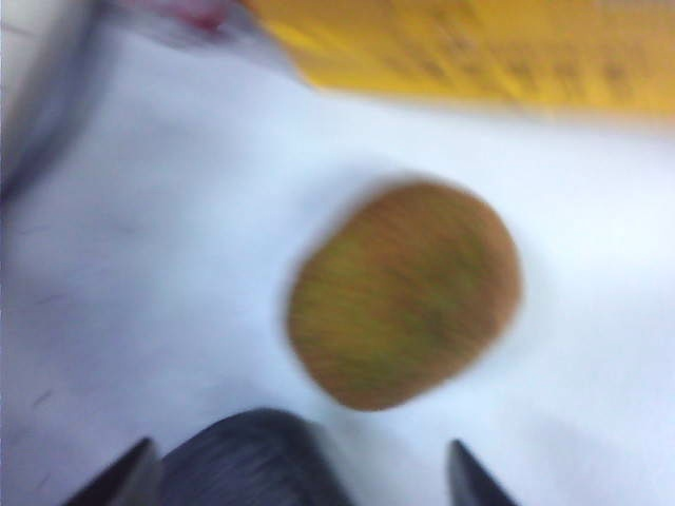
Does the ray from the fingers go within 0.05 m of the kiwifruit near [406, 295]?
Yep.
How far should you strafe to line up with the bag near [476, 53]? Round it.
Right 0.04 m.
if the hand moves 0.18 m straight ahead, does it still fall short of the bag near [476, 53]
Nope.
